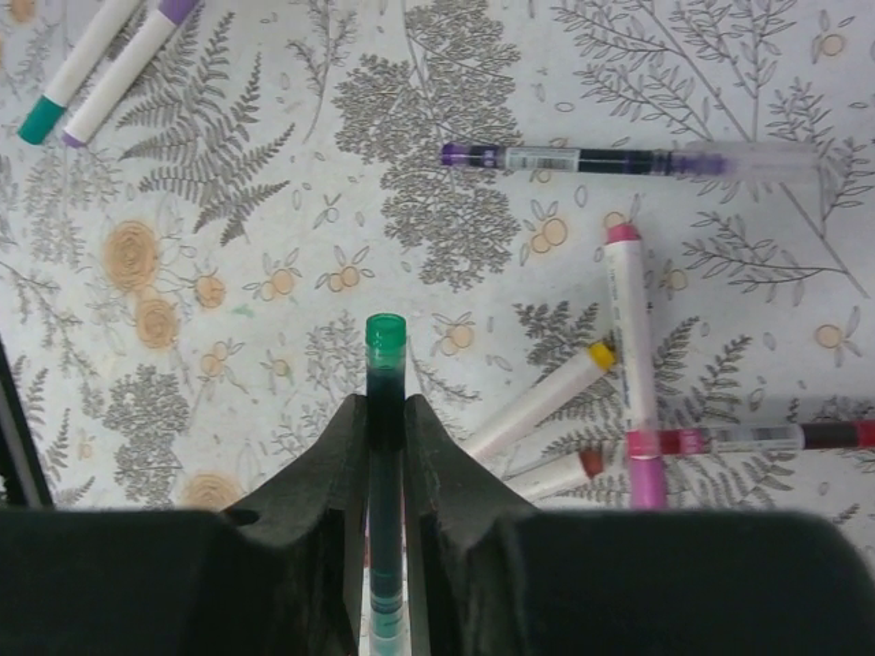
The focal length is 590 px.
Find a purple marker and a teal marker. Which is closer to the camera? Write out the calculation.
Purple marker: pixel (760, 163), depth ≈ 21.7 cm
Teal marker: pixel (48, 108), depth ≈ 33.8 cm
Comparison: 21.7 < 33.8
Answer: purple marker
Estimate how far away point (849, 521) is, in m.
0.217
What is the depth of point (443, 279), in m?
0.268
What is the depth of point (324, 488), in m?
0.087
